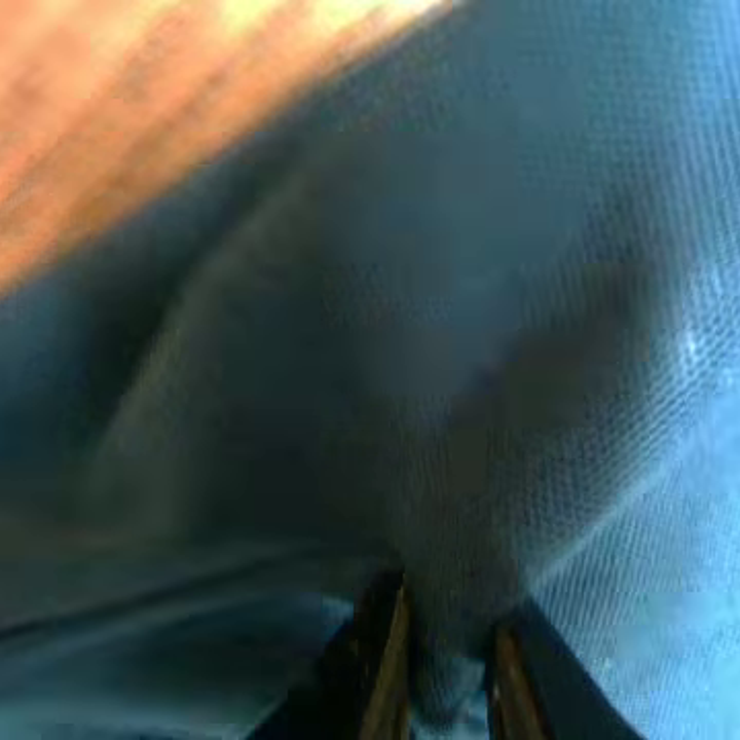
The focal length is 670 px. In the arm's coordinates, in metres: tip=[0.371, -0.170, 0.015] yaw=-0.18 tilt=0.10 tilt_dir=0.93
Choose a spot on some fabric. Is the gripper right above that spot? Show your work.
Fabric: pixel (613, 327)
Where the gripper would land: (448, 607)
Offset right in the image: about 0.021 m
Offset up in the image: about 0.041 m
Image right, in the arm's axes = (cos(yaw), sin(yaw)) = (cos(-0.18), sin(-0.18)) = (0.984, -0.179)
Image up, in the arm's axes = (-sin(yaw), cos(yaw)) = (0.179, 0.984)
Move = offset right * image right + offset up * image up = 0.021 * (0.984, -0.179) + 0.041 * (0.179, 0.984) = (0.028, 0.037) m
New position = tip + move = (0.371, -0.170) + (0.028, 0.037) = (0.399, -0.133) m
Length of the move = sqrt(0.028^2 + 0.037^2) = 0.046 m
Lined up (within 0.02 m)? 0.046 >= 0.02, so no
